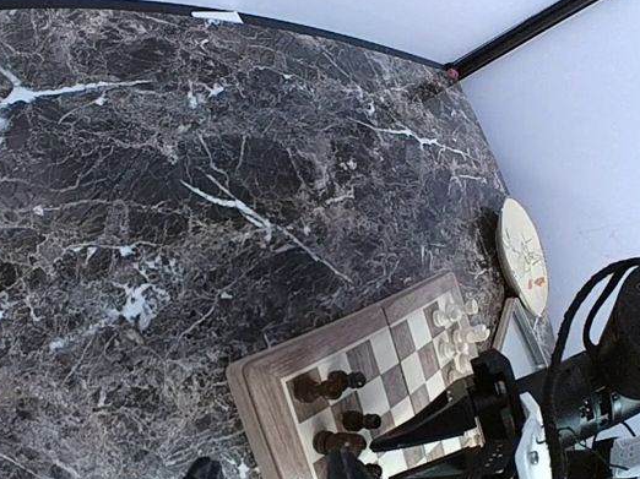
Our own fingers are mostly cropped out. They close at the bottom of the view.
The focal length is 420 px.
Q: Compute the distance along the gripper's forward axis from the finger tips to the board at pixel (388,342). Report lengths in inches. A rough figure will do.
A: 8 in
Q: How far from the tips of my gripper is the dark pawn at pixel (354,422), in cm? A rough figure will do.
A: 21 cm
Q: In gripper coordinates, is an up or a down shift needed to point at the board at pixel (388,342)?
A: Down
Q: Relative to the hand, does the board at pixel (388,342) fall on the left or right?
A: Right
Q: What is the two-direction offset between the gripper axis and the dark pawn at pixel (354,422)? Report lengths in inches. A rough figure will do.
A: Right by 2 in and down by 5 in
